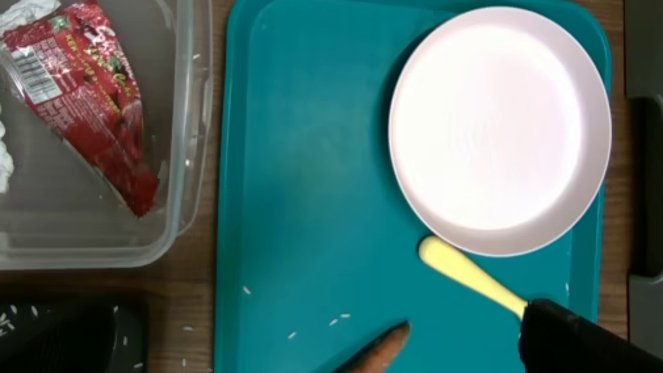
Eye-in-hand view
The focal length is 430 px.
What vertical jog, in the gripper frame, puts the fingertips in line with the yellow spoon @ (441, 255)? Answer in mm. The gripper should go 132 mm down.
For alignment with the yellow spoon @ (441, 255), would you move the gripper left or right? Going by the photo, right.
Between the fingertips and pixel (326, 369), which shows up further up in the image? The fingertips are further up in the image.
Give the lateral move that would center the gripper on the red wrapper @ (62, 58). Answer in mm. Looks like 157 mm to the left.
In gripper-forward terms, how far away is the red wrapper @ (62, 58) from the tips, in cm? 19.1 cm more.
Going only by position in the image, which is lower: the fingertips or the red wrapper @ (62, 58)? In the image, the fingertips appear lower than the red wrapper @ (62, 58).
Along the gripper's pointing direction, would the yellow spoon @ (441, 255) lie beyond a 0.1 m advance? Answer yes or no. yes
